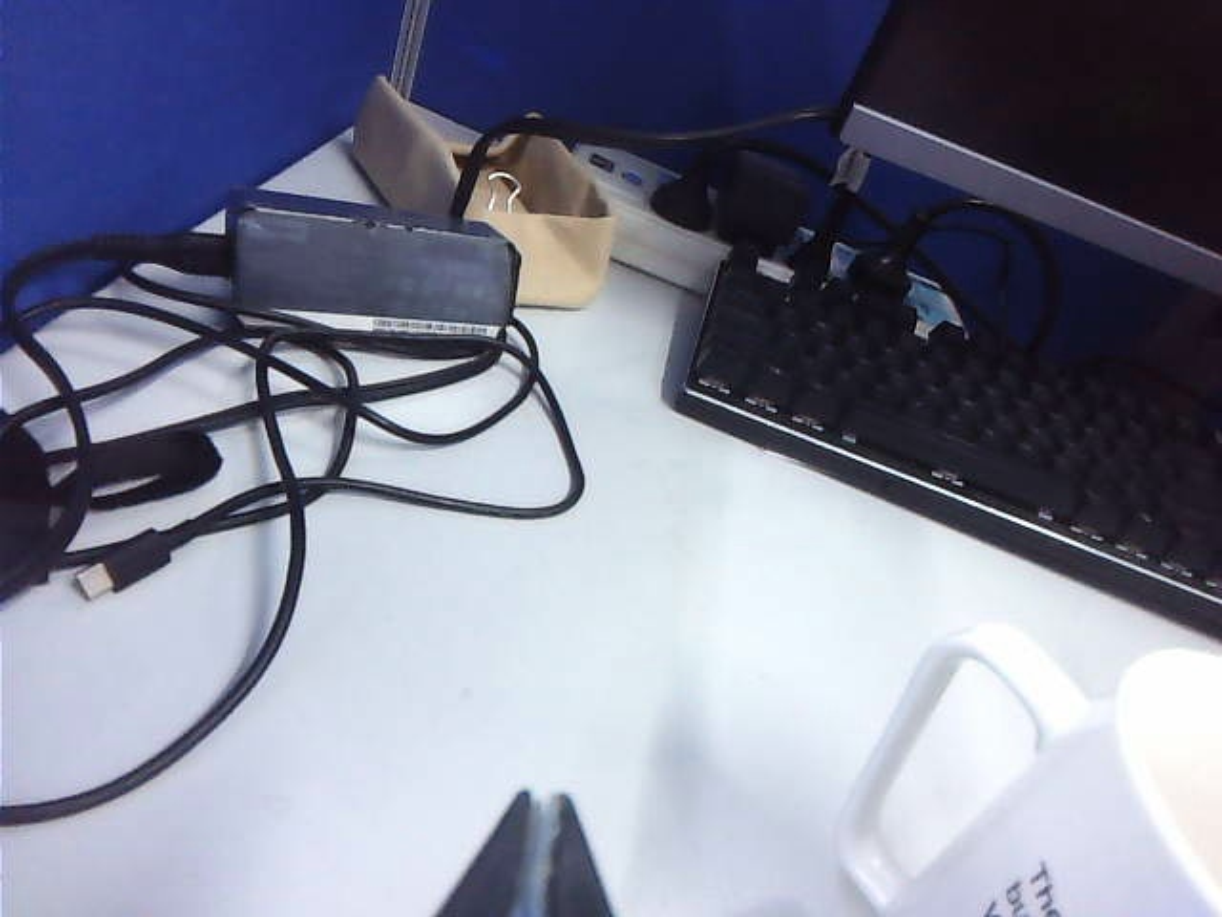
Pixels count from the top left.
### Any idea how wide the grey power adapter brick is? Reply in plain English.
Approximately 48 mm.

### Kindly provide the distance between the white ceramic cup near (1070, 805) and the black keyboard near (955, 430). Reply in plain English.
Somewhere around 294 mm.

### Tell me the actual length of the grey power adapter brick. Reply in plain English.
Looks like 111 mm.

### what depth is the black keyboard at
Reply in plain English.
Roughly 422 mm from the viewpoint.

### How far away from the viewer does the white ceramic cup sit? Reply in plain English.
It's roughly 150 mm from the lens.

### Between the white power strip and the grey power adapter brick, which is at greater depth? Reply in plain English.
I'd go with the white power strip.

